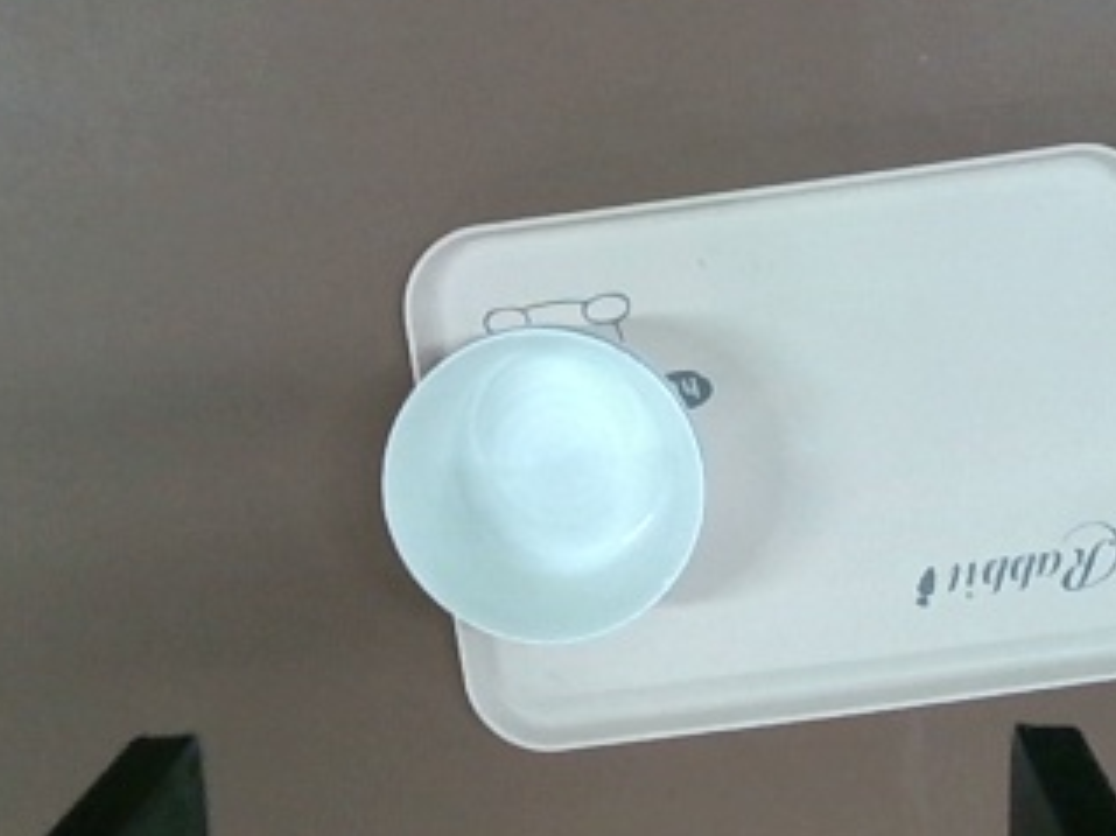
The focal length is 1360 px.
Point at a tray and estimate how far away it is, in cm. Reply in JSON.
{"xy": [925, 369], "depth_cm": 54.7}
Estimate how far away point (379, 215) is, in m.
0.547
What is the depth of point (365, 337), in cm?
55.2
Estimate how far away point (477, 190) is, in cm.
54.5
